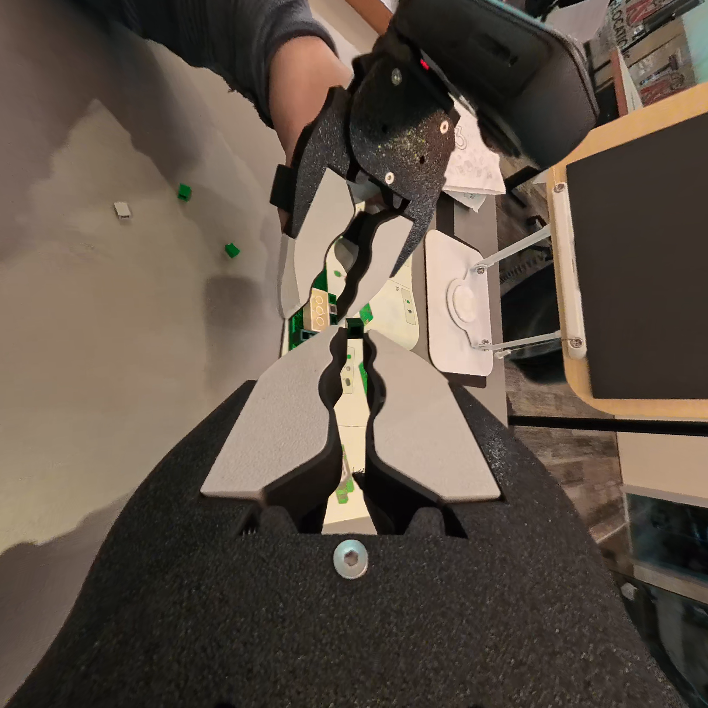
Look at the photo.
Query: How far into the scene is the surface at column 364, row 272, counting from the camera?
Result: ~203 mm
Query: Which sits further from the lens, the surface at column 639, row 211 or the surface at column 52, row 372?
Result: the surface at column 639, row 211
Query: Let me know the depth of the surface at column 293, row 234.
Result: ~166 mm
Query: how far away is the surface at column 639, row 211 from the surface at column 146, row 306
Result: ~493 mm
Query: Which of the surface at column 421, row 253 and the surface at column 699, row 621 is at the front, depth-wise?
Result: the surface at column 421, row 253
